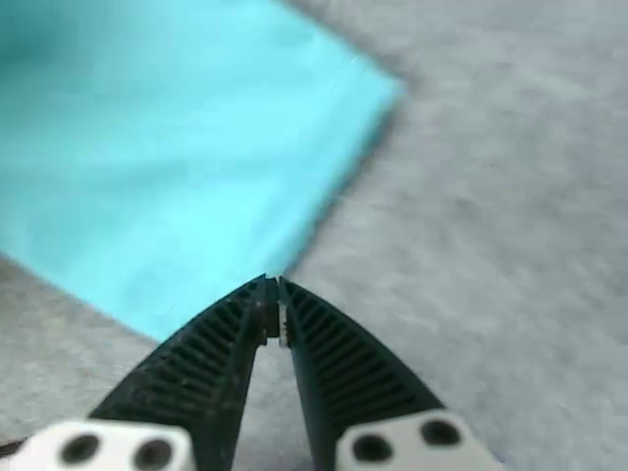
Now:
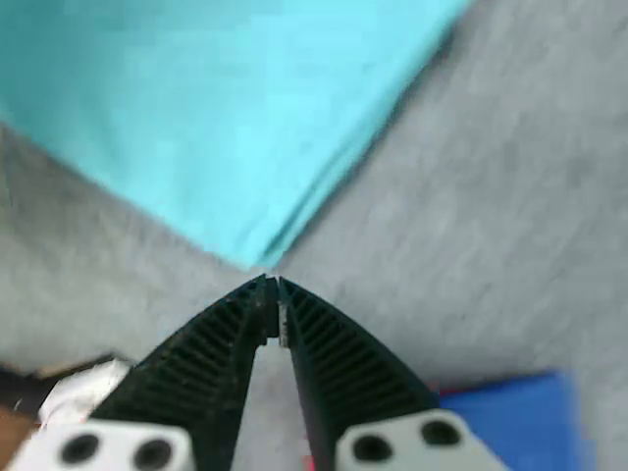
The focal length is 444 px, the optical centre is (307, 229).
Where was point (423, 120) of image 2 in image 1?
[347, 215]
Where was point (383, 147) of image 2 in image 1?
[310, 239]
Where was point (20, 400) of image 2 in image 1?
out of view
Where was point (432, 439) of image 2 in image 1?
on the gripper
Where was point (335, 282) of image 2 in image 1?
[269, 365]
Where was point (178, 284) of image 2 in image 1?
[108, 369]
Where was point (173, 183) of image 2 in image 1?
[102, 271]
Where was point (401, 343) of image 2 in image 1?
hidden
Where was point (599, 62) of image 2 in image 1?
[508, 165]
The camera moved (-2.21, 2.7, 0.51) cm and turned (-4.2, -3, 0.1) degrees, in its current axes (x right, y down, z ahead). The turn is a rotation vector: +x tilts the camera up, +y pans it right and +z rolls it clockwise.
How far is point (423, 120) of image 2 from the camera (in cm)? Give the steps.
Match in image 1: (347, 215)
Lens distortion: small
With the camera's turn undone = (347, 215) rotated by (4.2, 3, -0.1) degrees = (371, 182)
Disparity in y = 182 − 120 = 62 px
Pixels from centre = 182 − 229 = -47 px
Depth = (focal length × move down − pixels from centre × move ahead) / disparity = (444 × 2.7 − (-47) × 0.51) / 62 = (1198.8 − (-23.97)) / 62 = 1222.77 / 62 = 19.7 cm
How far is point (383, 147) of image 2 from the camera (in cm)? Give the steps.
Match in image 1: (310, 239)
Lens distortion: small
With the camera's turn undone = (310, 239) rotated by (4.2, 3, -0.1) degrees = (333, 206)
Disparity in y = 206 − 147 = 59 px
Pixels from centre = 206 − 229 = -23 px
Depth = (focal length × move down − pixels from centre × move ahead) / disparity = (444 × 2.7 − (-23) × 0.51) / 59 = (1198.8 − (-11.73)) / 59 = 1210.53 / 59 = 20.5 cm
